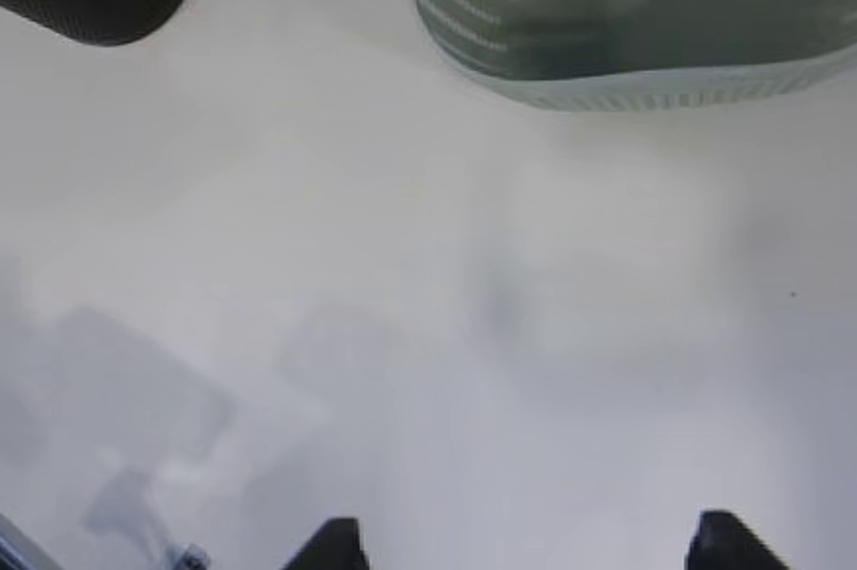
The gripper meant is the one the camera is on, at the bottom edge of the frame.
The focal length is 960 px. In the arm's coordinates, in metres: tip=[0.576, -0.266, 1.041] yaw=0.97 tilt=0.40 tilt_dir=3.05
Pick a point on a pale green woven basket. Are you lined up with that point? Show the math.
Pale green woven basket: at (557, 18)
Spot straight below the gripper: (639, 355)
Gap right in the picture ≈ -0.033 m
Gap up in the picture ≈ 0.126 m
Picture right, in the arm's axes = (cos(yaw), sin(yaw)) = (cos(0.97), sin(0.97)) = (0.565, 0.825)
Picture up, in the arm's axes = (-sin(yaw), cos(yaw)) = (-0.825, 0.565)
Move = gap right × picture right + gap up × picture up = -0.033 × (0.565, 0.825) + 0.126 × (-0.825, 0.565) = (-0.123, 0.044) m
New position = tip + move = (0.576, -0.266) + (-0.123, 0.044) = (0.453, -0.222) m
Distance to move = √((-0.123)² + 0.044²) = 0.131 m
Lined up (within 0.02 m)? 0.131 ≥ 0.02, so no
